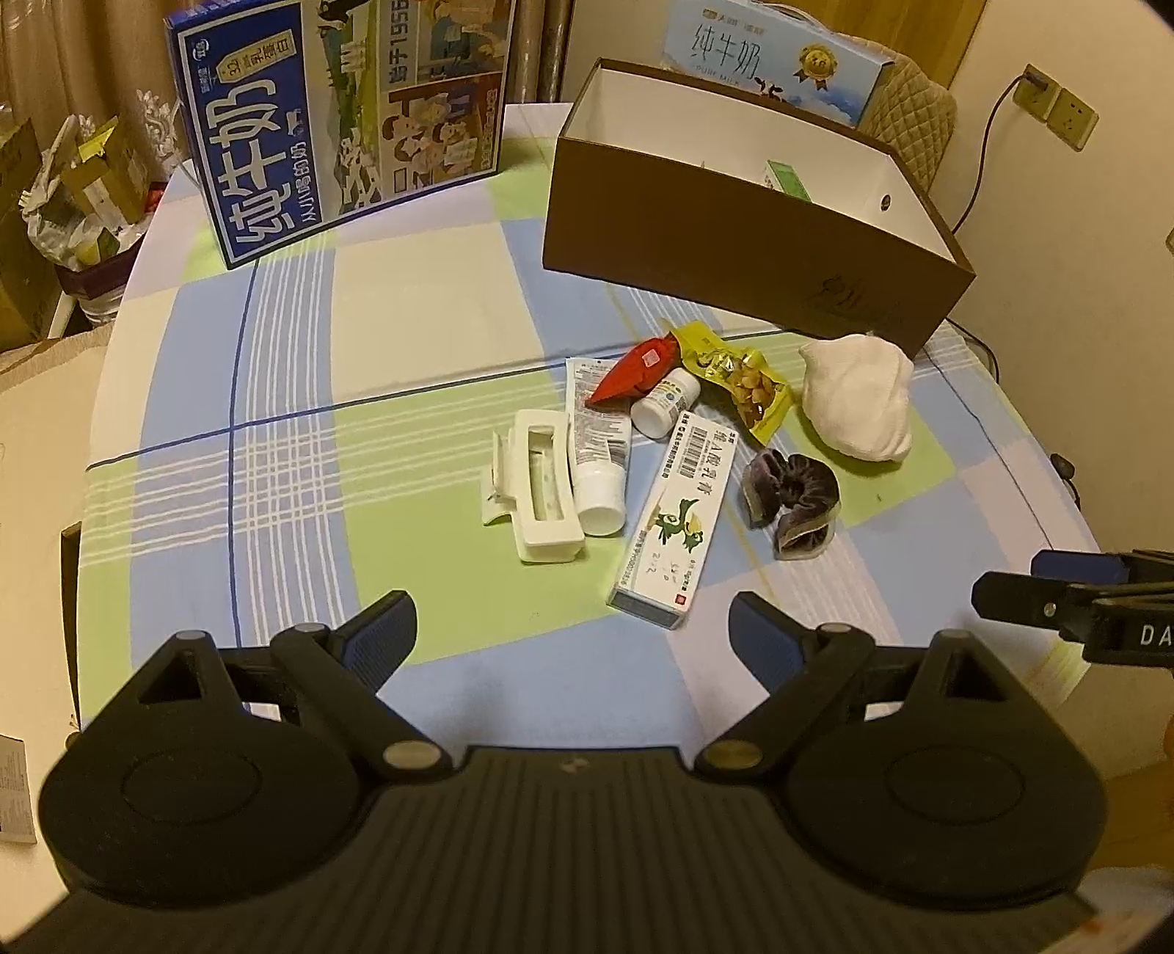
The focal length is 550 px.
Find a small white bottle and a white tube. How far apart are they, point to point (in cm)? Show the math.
Small white bottle: at (654, 415), depth ≈ 33.1 cm
White tube: at (601, 435), depth ≈ 32.4 cm
Offset across the image ≈ 3.5 cm
Depth offset = 33.1 - 32.4 = 0.7 cm
Distance = √(offset across the image² + depth offset²) = √(3.5² + 0.7²) = 3.6 cm
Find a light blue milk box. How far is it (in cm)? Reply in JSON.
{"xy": [748, 44], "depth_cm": 49.7}
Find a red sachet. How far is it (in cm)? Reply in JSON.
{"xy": [637, 372], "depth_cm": 32.8}
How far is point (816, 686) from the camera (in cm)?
7.4
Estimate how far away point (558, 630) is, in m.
0.271
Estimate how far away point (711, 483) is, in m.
0.302
